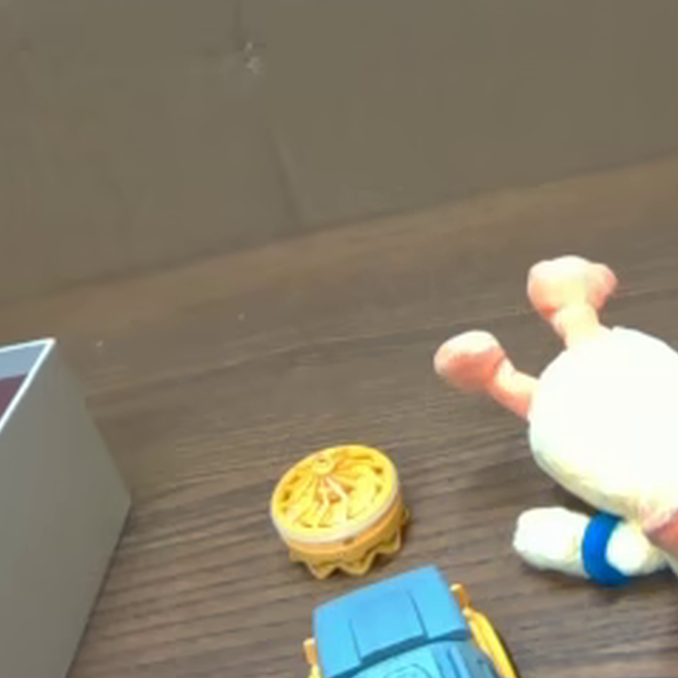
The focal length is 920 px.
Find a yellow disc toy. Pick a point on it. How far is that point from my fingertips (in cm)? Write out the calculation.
Where the fingertips would meet: pixel (347, 578), depth ≈ 9.5 cm
Yellow disc toy: pixel (336, 503), depth ≈ 35.4 cm
Ahead = object depth - fingertip depth = 35.4 - 9.5 = 25.9 cm
Right of the fingertips ≈ -0.5 cm
Down from the fingertips ≈ 6.6 cm
Distance = sqrt(ahead^2 + right^2 + down^2) = sqrt(25.9^2 + (-0.5)^2 + 6.6^2) = 26.7 cm
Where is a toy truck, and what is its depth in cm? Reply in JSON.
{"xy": [409, 668], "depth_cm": 22.2}
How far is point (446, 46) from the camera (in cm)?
58.0
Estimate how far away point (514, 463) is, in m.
0.38
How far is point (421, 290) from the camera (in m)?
0.53
